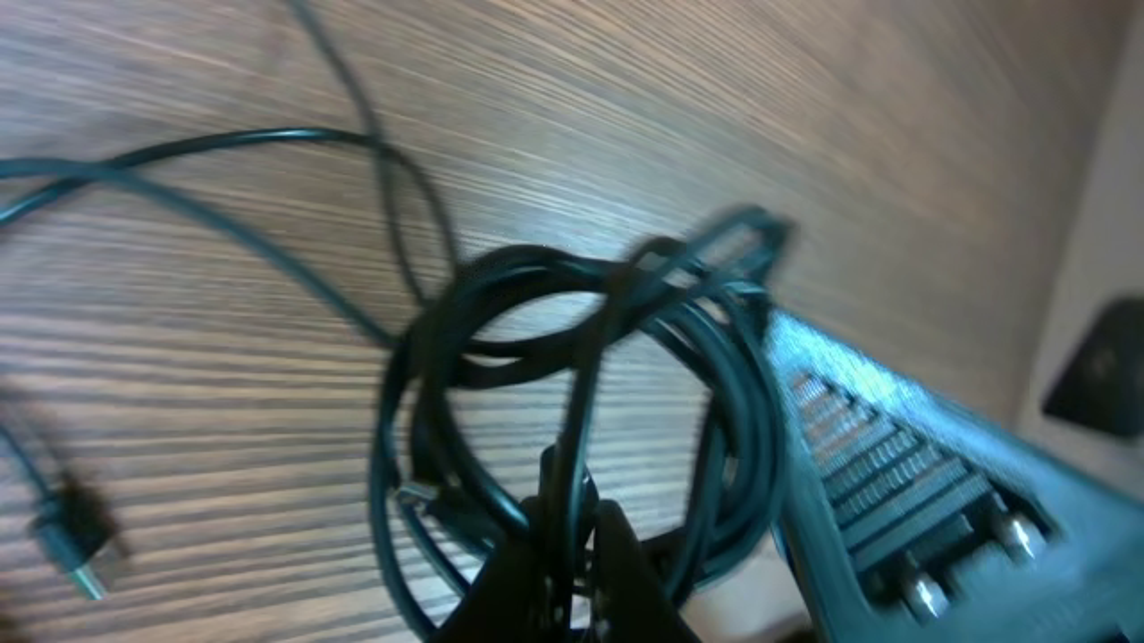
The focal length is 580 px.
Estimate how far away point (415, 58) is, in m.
0.191
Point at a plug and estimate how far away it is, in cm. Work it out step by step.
Pixel: (74, 529)
Opposite edges: (46, 499), (117, 574)
Size in the image = sqrt((117 - 46)**2 + (574 - 499)**2) = 103 px
Actual size ~ 3.0 cm
Depth = focal length * actual size / size in the image = 580 * 3.0 / 103 = 16.9 cm
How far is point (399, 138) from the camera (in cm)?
19.3
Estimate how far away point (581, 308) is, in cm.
25.5
